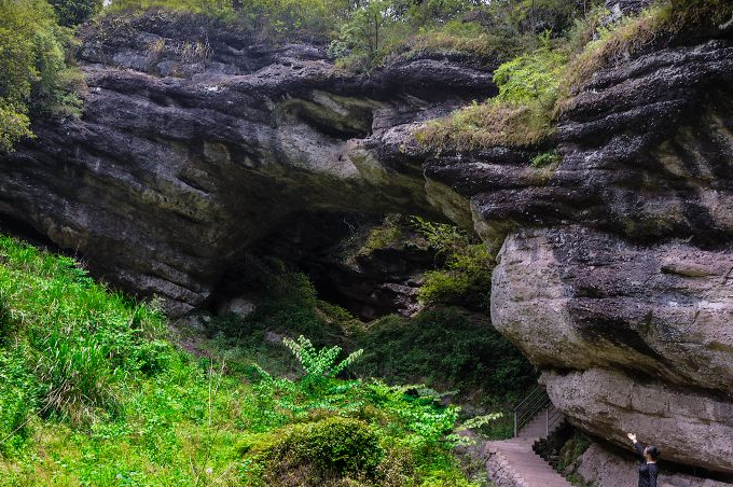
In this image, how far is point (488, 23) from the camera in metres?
16.5

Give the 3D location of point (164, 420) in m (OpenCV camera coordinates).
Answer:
(-2.98, 2.61, 8.77)

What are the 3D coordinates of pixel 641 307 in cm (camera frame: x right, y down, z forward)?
(427, 100, 962)

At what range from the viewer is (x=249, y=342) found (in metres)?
19.0

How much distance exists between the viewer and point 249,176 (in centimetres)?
1855

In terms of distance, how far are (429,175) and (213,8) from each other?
11.8m

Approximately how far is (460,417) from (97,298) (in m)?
8.95

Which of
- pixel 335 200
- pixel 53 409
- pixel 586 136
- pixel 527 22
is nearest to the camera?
pixel 53 409

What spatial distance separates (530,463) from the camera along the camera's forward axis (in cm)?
1183

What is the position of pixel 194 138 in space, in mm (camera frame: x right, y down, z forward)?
(-5034, -3062, 17784)

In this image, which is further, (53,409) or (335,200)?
(335,200)

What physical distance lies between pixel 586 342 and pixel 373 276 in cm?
1295

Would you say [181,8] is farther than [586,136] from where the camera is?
Yes

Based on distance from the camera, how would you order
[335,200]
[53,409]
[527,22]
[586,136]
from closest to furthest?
1. [53,409]
2. [586,136]
3. [527,22]
4. [335,200]

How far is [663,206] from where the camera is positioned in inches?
384

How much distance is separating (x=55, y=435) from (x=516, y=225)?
27.5 feet

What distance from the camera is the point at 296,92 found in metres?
17.1

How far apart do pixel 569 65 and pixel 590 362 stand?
5416 mm

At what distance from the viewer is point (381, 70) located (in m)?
16.3

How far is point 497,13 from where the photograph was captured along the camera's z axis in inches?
621

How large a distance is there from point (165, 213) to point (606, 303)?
13.5 meters

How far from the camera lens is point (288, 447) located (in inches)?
311

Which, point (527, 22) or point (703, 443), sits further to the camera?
point (527, 22)
